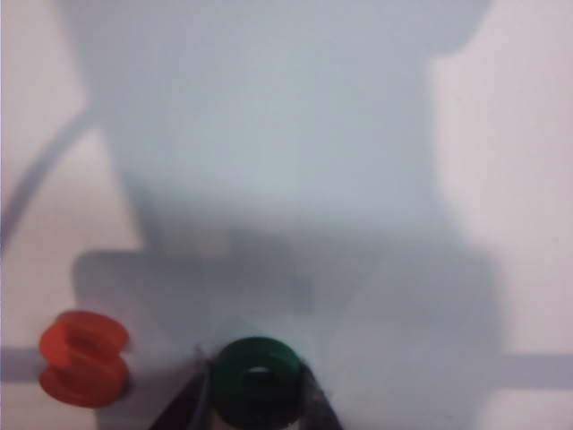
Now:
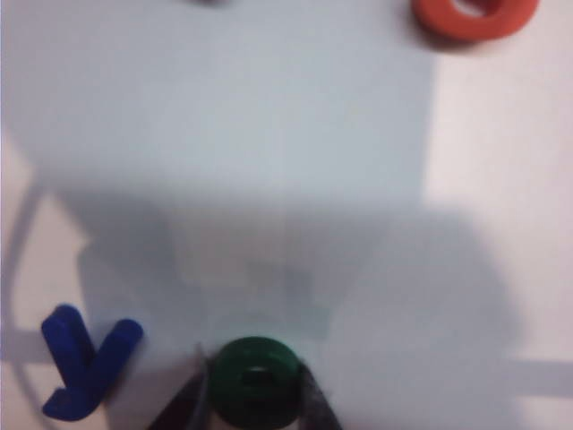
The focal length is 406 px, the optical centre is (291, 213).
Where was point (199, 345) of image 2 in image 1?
moved
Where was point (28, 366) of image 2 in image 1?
out of view
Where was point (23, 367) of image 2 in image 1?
out of view
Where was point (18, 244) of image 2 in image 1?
out of view
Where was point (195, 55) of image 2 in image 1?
out of view
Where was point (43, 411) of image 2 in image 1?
out of view
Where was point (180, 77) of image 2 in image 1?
out of view
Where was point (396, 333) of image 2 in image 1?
out of view
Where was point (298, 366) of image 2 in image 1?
on the gripper
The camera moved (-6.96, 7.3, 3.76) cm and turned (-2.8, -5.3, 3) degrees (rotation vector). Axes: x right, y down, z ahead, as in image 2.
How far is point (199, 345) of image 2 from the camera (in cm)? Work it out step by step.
In image 1: it moved, so can't triangulate
Estimated depth ≈ 10.0 cm
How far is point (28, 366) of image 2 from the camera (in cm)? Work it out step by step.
In image 1: out of view, so can't triangulate
Estimated depth ≈ 10.7 cm
